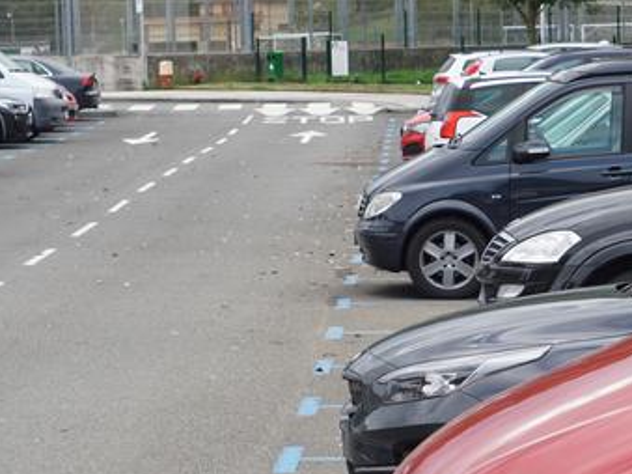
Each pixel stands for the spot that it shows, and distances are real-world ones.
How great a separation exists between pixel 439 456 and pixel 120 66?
215 feet

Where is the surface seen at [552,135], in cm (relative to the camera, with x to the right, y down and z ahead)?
(180, -78, 1550)

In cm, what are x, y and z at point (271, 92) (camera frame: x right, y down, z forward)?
(-138, -447, 6334)

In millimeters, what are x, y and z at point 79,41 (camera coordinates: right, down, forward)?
(-7893, -6513, 68971)

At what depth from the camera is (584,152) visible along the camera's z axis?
49.9 feet

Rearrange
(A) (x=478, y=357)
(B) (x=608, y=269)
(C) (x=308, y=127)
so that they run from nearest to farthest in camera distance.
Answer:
(A) (x=478, y=357) < (B) (x=608, y=269) < (C) (x=308, y=127)

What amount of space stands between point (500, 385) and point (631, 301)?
783 mm

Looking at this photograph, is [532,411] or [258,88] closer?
[532,411]

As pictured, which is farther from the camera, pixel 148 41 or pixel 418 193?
pixel 148 41

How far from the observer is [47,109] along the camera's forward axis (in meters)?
41.3

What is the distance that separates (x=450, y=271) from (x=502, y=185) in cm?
88

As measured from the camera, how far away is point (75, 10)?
68725mm

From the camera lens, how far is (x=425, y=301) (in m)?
16.3

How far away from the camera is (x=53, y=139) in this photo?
4217 cm

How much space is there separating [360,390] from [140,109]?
4842 cm

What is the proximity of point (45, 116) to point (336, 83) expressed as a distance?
29257 millimetres

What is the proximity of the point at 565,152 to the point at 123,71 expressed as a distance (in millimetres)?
54248

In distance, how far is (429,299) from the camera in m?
16.4

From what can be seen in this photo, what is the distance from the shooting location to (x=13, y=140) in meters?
40.5

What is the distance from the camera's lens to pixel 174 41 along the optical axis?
73089 millimetres

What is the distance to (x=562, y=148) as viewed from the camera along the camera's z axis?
50.5 feet

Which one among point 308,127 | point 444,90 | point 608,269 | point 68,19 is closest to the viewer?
point 608,269

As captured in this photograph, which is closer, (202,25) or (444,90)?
(444,90)
